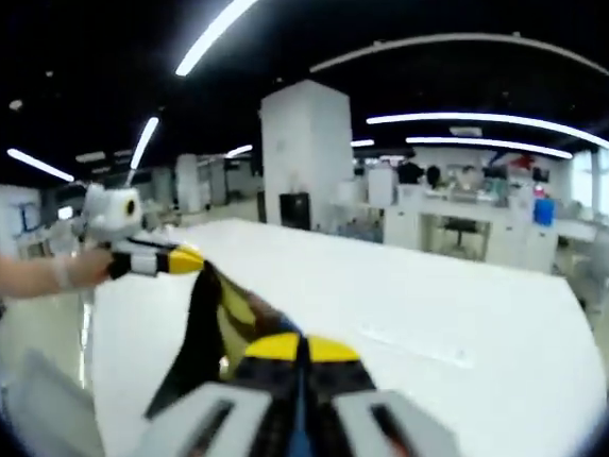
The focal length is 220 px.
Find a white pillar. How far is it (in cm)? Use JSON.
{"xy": [307, 156], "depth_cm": 285.5}
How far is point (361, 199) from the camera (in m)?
2.666
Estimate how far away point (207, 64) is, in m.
2.200
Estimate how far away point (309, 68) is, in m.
2.595
